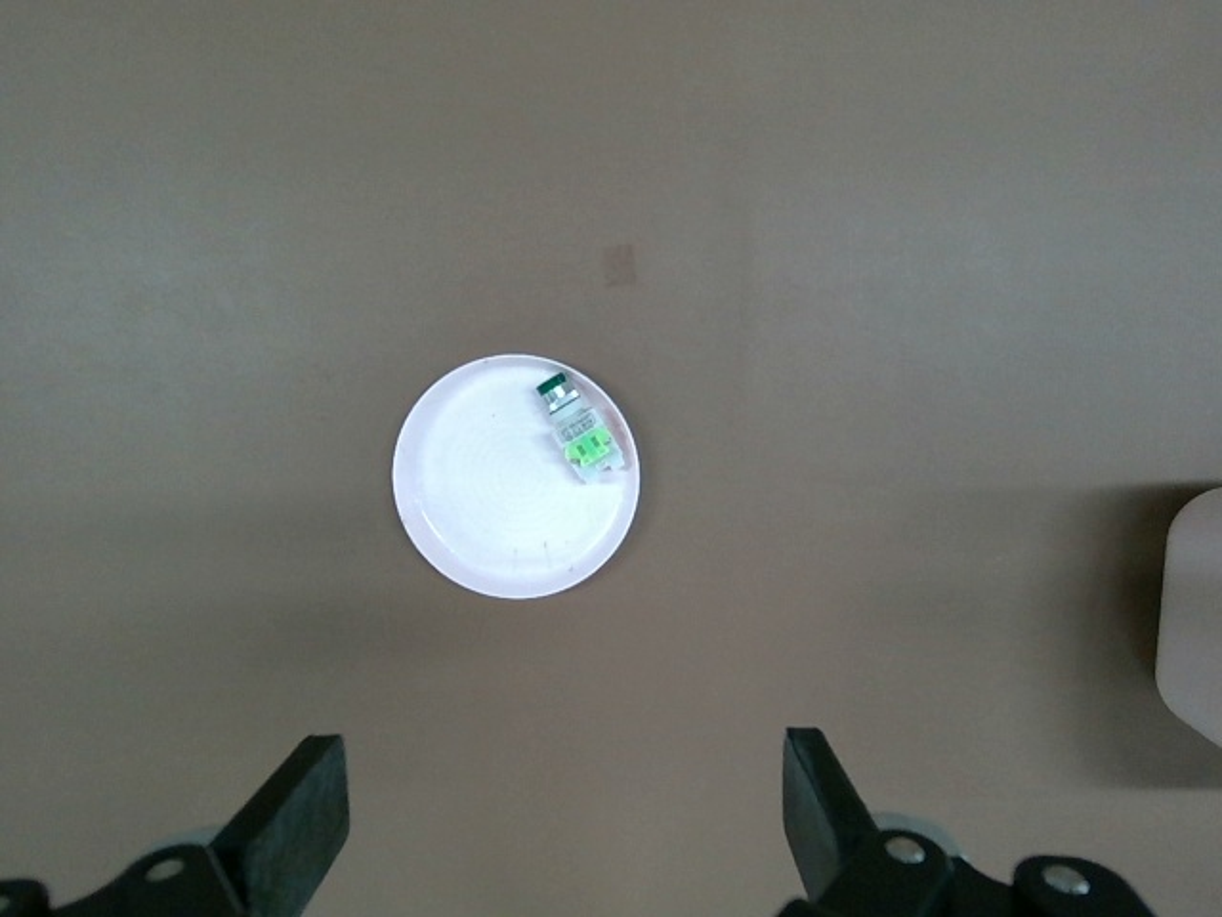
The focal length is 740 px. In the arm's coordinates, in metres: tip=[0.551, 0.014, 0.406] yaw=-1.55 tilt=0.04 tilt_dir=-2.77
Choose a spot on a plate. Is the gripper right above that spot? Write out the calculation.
Plate: at (493, 505)
Where the gripper would land: (596, 482)
Error right in the picture ≈ -0.080 m
Error up in the picture ≈ -0.016 m
Picture right, in the arm's axes = (cos(yaw), sin(yaw)) = (cos(-1.55), sin(-1.55)) = (0.021, -1.000)
Picture up, in the arm's axes = (-sin(yaw), cos(yaw)) = (1.000, 0.021)
Move = error right × picture right + error up × picture up = -0.080 × (0.021, -1.000) + (-0.016) × (1.000, 0.021) = (-0.018, 0.080) m
Goal = tip + move = (0.551, 0.014) + (-0.018, 0.080) = (0.533, 0.094) m
Distance to move = √((-0.018)² + 0.080²) = 0.082 m
Lined up (within 0.02 m)? 0.082 ≥ 0.02, so no
